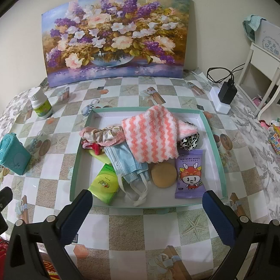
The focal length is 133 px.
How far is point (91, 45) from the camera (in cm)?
35.1
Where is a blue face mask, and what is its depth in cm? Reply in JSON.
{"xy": [128, 163], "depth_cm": 24.0}
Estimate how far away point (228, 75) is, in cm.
50.2
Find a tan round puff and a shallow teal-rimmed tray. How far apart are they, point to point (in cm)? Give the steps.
Tan round puff: at (164, 175), depth ≈ 24.6 cm
Shallow teal-rimmed tray: at (210, 140), depth ≈ 28.9 cm
Offset in the image plane ≈ 13.9 cm
Depth offset = 28.9 - 24.6 = 4.3 cm
Total distance = sqrt(offset in the image plane^2 + depth offset^2) = sqrt(13.9^2 + 4.3^2) = 14.5 cm
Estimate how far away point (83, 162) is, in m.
0.262
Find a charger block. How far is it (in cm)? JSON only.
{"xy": [225, 95], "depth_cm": 33.9}
